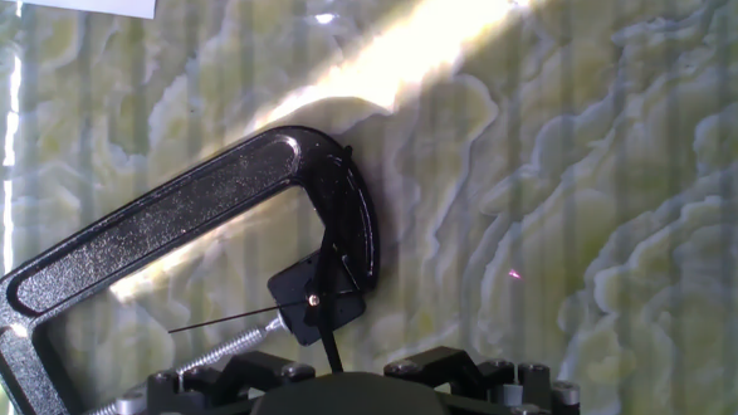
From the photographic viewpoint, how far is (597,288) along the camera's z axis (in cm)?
42.3

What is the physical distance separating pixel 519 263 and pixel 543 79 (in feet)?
0.45

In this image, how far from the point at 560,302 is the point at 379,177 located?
16.2cm

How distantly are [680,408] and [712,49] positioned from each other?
26.6cm

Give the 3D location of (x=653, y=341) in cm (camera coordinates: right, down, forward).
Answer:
(20.9, 9.8, 42.5)

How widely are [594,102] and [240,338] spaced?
30.7 cm

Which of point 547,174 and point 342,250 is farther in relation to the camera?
point 547,174

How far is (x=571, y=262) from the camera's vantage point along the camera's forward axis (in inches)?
16.63

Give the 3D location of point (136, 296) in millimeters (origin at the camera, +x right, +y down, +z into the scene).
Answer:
(-168, 64, 411)

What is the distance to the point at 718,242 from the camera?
0.43 meters

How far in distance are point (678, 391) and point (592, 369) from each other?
65 millimetres

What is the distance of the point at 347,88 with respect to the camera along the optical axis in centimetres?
41.4

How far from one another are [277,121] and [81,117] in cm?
14.1

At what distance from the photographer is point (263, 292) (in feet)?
1.36

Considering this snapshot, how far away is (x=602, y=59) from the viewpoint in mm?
422

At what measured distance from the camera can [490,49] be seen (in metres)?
0.42

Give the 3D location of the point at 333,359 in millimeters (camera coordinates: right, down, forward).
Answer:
(-24, 103, 390)

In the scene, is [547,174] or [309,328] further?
[547,174]

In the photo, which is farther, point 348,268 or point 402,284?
point 402,284

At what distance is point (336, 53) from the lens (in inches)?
16.28

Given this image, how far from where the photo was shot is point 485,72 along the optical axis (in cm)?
41.8
